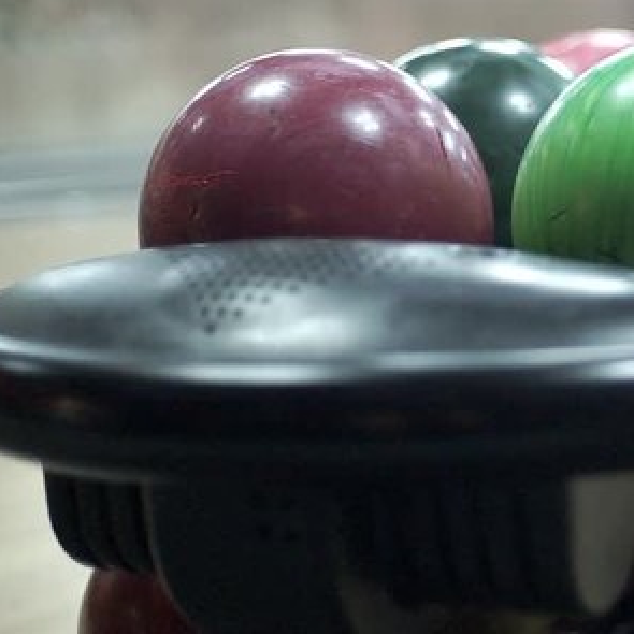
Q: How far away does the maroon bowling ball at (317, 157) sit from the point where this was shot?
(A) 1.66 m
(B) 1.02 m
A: (A) 1.66 m
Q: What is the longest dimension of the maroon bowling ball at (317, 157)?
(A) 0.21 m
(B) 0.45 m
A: (A) 0.21 m
